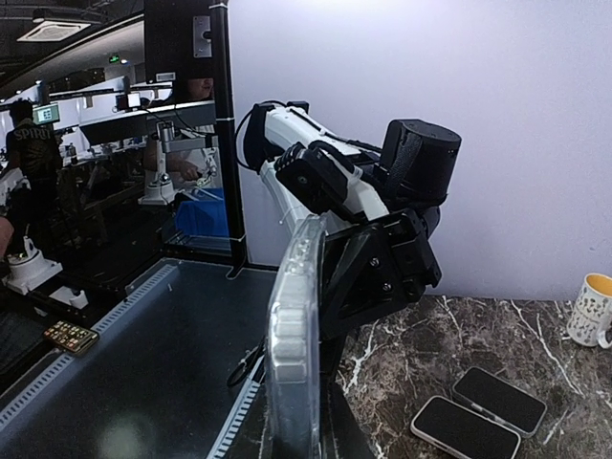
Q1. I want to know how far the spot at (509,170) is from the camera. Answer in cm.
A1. 56.3 cm

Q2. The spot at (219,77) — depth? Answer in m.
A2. 0.632 m

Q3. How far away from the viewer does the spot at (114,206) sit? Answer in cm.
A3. 354.3 cm

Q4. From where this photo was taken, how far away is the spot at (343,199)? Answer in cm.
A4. 23.0 cm

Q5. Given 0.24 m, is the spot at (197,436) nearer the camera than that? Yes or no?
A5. no

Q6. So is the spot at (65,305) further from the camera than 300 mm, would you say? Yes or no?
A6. yes

